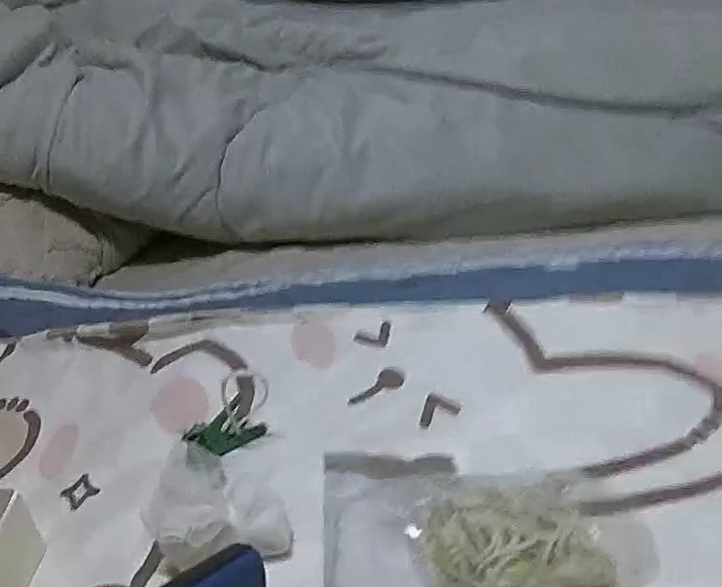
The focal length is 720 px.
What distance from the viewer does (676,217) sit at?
0.631m

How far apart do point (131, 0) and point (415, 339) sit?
0.653m

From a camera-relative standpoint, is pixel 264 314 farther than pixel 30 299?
No

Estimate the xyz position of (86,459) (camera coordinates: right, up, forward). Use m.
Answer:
(-0.199, -0.111, 0.482)

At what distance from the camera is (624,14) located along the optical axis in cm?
71.0

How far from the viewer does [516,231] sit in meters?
0.664

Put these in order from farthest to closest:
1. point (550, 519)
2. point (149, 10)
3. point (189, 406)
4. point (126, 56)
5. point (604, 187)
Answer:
point (149, 10)
point (126, 56)
point (604, 187)
point (189, 406)
point (550, 519)

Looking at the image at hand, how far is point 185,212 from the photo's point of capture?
71.8 centimetres

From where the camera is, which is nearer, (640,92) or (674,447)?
(674,447)

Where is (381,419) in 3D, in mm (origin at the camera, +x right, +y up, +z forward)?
(12, -78, 449)

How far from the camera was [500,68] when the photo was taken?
27.17 inches

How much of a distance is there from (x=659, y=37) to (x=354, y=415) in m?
0.500

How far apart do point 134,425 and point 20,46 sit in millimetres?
486

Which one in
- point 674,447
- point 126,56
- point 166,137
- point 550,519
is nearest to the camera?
point 550,519

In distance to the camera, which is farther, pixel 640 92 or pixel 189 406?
pixel 640 92

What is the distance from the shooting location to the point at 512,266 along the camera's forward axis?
1.890ft

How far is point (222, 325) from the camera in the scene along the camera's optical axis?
53.8 cm

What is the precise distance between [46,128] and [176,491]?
19.02 inches

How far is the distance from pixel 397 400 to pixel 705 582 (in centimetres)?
22.1

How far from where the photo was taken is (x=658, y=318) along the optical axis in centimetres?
47.6

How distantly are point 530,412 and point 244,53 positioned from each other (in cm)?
56.5

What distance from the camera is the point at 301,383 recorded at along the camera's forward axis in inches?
19.04

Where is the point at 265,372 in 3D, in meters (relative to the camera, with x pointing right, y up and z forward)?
(-0.067, -0.053, 0.497)
